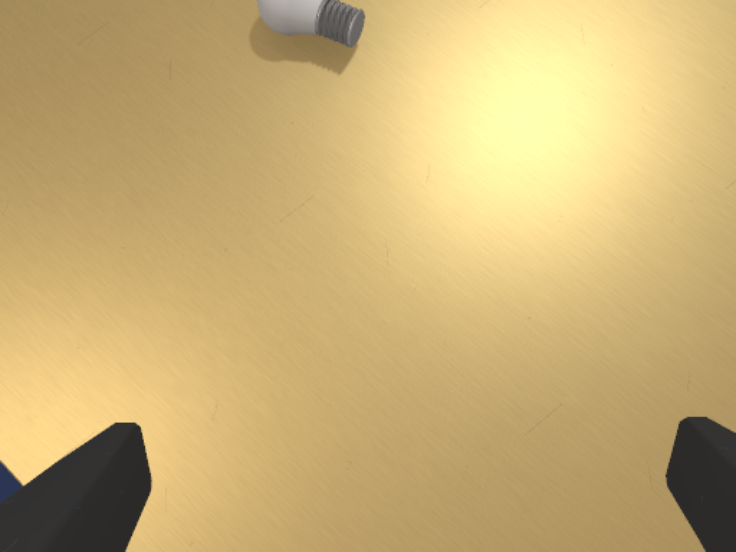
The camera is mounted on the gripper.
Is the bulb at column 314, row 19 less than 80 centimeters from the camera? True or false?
true

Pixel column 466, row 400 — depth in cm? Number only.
35.2

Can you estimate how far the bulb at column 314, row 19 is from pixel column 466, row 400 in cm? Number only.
27.1

